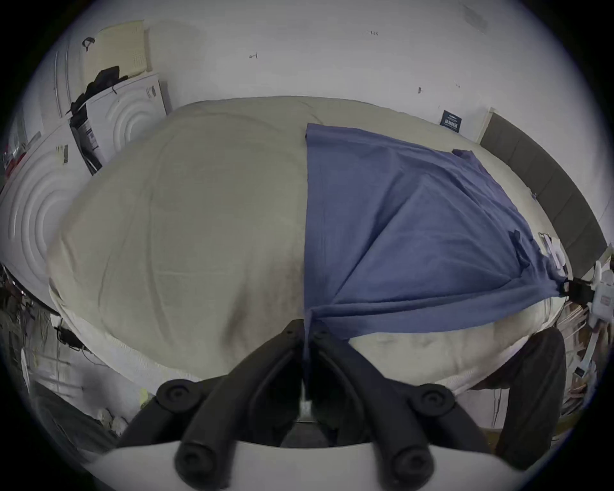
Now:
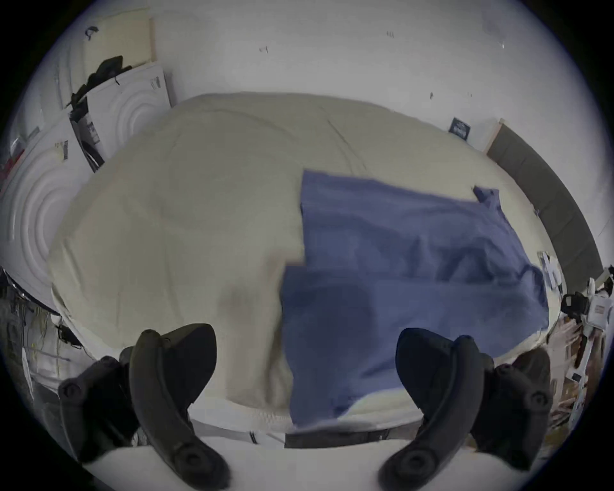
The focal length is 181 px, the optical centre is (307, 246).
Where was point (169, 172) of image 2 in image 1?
[162, 165]
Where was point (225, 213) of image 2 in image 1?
[208, 191]
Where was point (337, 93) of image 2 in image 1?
[326, 94]
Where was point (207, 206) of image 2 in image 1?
[192, 188]
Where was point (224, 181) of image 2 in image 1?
[210, 167]
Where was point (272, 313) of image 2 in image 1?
[243, 275]
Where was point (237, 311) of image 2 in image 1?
[209, 274]
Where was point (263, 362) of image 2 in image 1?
[230, 326]
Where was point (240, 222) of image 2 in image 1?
[221, 197]
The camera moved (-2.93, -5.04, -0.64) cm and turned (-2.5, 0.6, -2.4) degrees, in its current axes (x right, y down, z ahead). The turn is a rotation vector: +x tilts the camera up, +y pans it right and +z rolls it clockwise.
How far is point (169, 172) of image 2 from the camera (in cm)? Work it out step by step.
Same point in image 1: (162, 165)
Lens distortion: too large to triangulate
Estimated depth ≈ 28.2 cm
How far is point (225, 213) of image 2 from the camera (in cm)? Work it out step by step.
Same point in image 1: (208, 191)
Lens distortion: too large to triangulate
Estimated depth ≈ 23.6 cm
